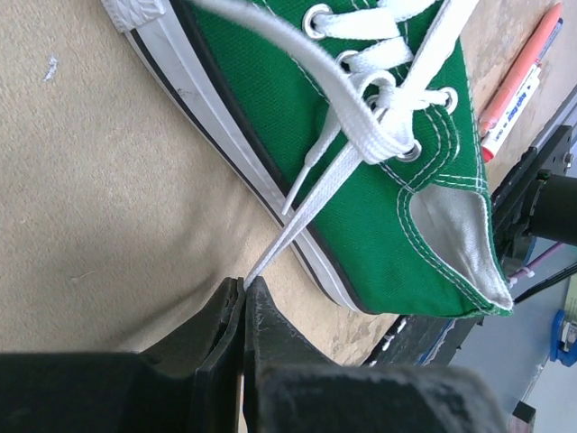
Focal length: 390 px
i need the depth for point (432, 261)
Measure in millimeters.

163 millimeters.

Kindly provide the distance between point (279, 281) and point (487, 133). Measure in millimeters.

208 millimeters.

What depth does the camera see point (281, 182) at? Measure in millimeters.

132 millimeters.

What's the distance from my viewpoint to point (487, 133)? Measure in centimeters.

29.3 centimeters.

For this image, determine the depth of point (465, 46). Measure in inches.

9.7 inches.

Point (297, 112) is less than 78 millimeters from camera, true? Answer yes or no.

No.

